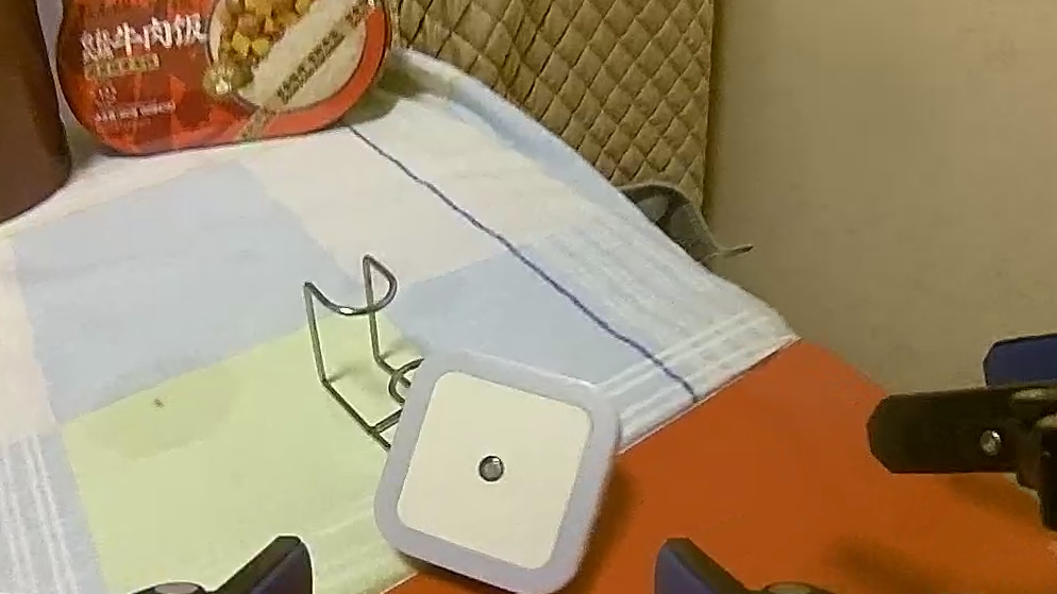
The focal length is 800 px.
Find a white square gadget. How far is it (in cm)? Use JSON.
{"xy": [491, 487], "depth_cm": 22.6}
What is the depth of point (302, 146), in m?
0.457
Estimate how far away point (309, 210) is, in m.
0.403
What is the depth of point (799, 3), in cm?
72.8
